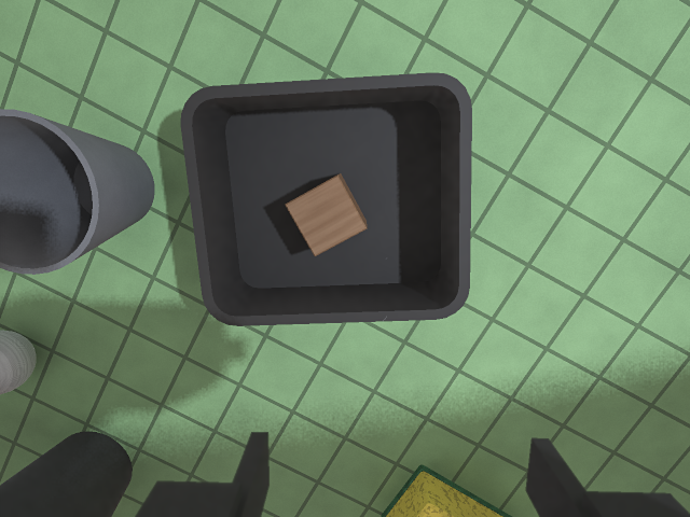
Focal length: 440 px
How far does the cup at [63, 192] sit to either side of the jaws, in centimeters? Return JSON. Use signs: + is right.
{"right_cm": -19.2}
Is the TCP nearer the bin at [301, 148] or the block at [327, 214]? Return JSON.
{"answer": "block"}
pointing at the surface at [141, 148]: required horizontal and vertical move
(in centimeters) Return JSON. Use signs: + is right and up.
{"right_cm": -14.5, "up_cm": 7.0}
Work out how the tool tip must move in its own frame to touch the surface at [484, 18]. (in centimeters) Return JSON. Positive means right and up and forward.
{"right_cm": 6.8, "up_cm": 14.3, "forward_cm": 20.3}
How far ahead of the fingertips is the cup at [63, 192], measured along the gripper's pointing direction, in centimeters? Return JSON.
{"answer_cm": 19.6}
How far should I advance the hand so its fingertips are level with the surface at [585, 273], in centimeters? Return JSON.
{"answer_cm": 20.3}
